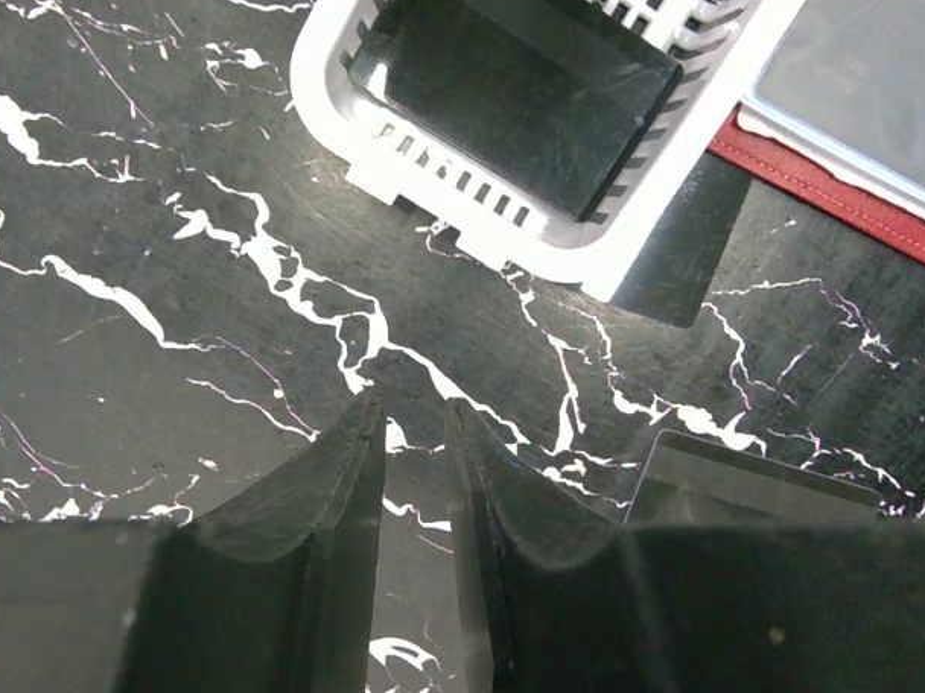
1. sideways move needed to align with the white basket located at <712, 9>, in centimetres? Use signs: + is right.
9
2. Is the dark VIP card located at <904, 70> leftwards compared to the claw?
no
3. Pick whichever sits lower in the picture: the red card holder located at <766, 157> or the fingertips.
the fingertips
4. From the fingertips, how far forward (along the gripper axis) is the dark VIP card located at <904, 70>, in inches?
4
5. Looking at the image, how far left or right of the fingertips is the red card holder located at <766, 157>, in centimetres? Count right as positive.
11
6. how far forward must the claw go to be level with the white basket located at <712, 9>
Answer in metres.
0.13
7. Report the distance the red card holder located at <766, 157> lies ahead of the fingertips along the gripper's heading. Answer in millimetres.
96
